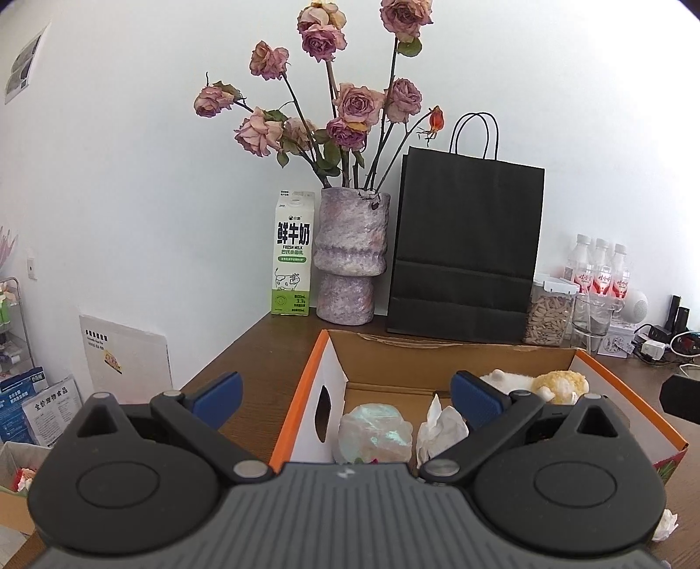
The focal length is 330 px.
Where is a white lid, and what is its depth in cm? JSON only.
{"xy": [550, 283], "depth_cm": 51.2}
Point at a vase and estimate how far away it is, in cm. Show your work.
Position in the image: (351, 236)
Endpoints: (314, 254), (385, 259)
Size in the image = sqrt((385 - 314)^2 + (259 - 254)^2) = 71 px
Real size: about 12.5 cm
Depth = focal length * real size / size in the image = 330 * 12.5 / 71 = 58.1 cm
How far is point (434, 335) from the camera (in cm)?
56.4
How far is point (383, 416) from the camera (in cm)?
23.2
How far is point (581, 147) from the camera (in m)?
0.537
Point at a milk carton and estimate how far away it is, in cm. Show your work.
Position in the image: (295, 206)
Endpoints: (289, 314), (295, 191)
Size in the image = sqrt((295 - 289)^2 + (314 - 191)^2) = 123 px
Real size: about 23.3 cm
Depth = focal length * real size / size in the image = 330 * 23.3 / 123 = 62.5 cm
